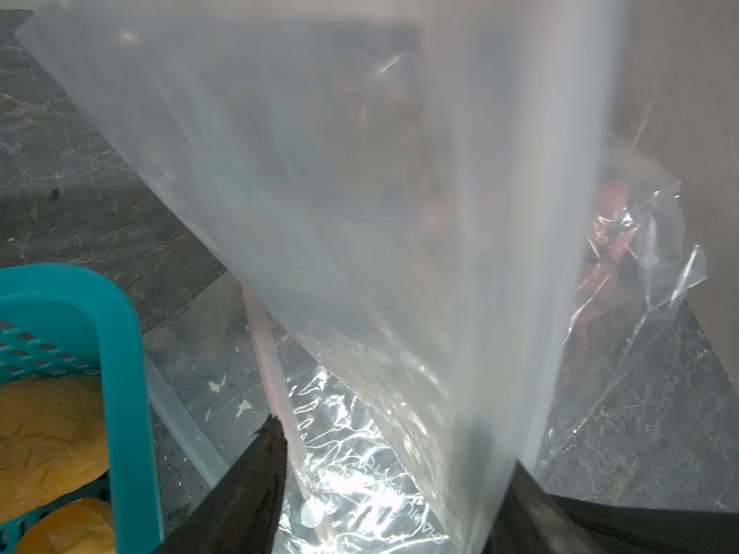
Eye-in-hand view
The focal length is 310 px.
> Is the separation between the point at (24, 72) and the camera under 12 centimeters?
no
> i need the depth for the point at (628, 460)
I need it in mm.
about 293 millimeters
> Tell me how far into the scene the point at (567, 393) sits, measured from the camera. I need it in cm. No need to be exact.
about 29 centimeters
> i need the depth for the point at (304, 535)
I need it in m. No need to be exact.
about 0.21 meters
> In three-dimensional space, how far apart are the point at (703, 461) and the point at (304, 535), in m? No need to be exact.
about 0.40 meters
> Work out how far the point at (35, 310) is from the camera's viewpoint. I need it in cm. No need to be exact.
about 13 centimeters
